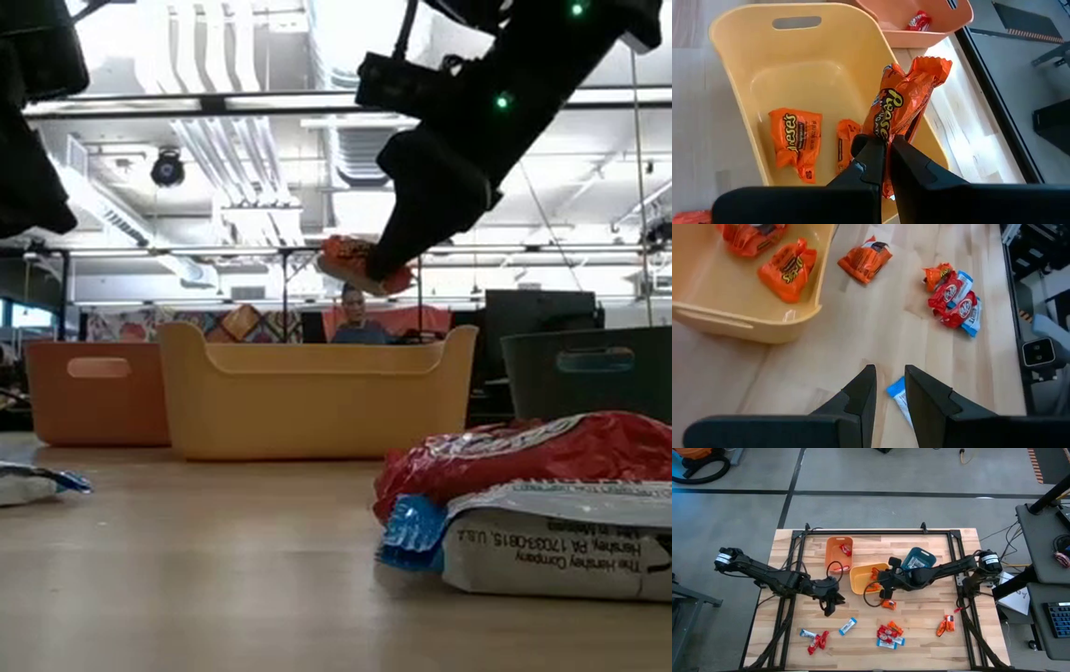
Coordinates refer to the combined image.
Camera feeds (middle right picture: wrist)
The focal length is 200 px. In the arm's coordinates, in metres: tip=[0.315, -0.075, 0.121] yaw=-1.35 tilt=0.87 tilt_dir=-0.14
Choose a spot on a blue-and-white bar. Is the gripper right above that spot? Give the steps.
Blue-and-white bar: pixel (897, 395)
Where the gripper would land: (837, 403)
Error right in the picture ~ 0.067 m
Error up in the picture ~ 0.012 m
Picture right, in the arm's axes = (cos(yaw), sin(yaw)) = (cos(-1.35), sin(-1.35)) = (0.219, -0.976)
Picture up, in the arm's axes = (-sin(yaw), cos(yaw)) = (0.976, 0.219)
Move = error right * picture right + error up * picture up = 0.067 * (0.219, -0.976) + 0.012 * (0.976, 0.219) = (0.026, -0.063) m
New position = tip + move = (0.315, -0.075) + (0.026, -0.063) = (0.341, -0.138) m
Distance to move = sqrt(0.026**2 + (-0.063)**2) = 0.068 m
Lined up (within 0.02 m)? 0.068 >= 0.02, so no
